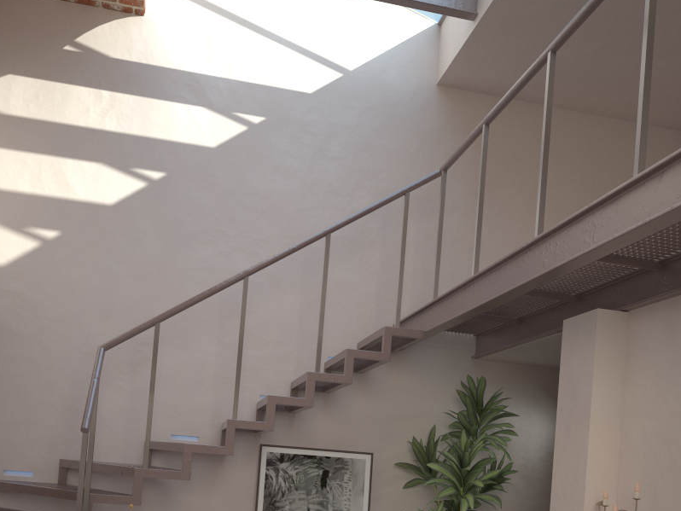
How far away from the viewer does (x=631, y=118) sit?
23.4 ft

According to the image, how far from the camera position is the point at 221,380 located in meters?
5.98

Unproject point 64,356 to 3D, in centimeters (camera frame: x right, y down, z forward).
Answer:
(-206, 74, 581)

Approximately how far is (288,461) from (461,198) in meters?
2.63

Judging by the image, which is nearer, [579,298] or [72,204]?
[579,298]

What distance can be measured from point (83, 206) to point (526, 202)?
3.59 m

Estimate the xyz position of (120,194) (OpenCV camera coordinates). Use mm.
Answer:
(-1662, -438, 6188)

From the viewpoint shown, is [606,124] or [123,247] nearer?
[123,247]

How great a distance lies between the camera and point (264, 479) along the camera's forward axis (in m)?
5.74

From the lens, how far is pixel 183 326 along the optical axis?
19.8 feet

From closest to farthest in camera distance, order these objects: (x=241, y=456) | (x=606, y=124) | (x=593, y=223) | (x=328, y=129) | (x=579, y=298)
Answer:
(x=593, y=223) < (x=579, y=298) < (x=241, y=456) < (x=328, y=129) < (x=606, y=124)

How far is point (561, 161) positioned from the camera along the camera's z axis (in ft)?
22.9

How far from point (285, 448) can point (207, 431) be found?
24.1 inches

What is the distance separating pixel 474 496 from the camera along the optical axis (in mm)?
5376

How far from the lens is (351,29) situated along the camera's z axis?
6865 mm

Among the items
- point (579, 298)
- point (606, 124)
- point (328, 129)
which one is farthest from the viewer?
point (606, 124)

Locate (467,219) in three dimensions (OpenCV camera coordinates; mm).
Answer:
(1059, -285, 6681)

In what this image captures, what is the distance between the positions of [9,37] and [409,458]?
4.36 m

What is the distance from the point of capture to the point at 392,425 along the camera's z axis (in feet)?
20.2

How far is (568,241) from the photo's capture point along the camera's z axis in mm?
3490

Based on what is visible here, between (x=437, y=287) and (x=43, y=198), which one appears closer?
(x=437, y=287)

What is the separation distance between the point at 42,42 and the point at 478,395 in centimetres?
421

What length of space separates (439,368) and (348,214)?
1451 mm
